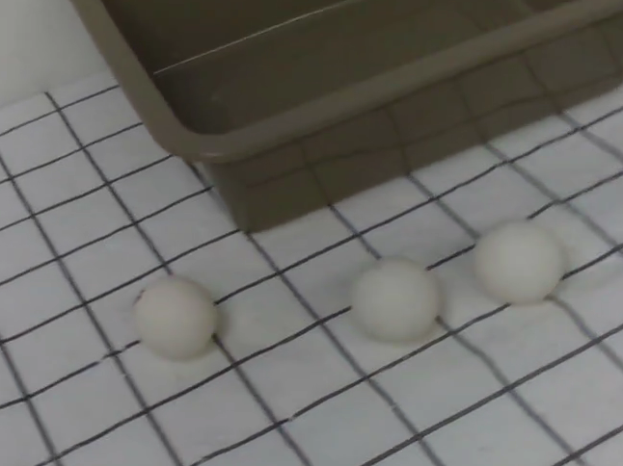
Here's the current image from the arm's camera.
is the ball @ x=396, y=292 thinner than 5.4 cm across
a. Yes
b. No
a. Yes
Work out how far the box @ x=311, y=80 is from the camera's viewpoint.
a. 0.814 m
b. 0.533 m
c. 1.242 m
b. 0.533 m
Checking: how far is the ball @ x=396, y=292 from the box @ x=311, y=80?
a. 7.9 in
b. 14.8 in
a. 7.9 in
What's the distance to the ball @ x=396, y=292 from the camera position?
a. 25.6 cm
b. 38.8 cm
b. 38.8 cm
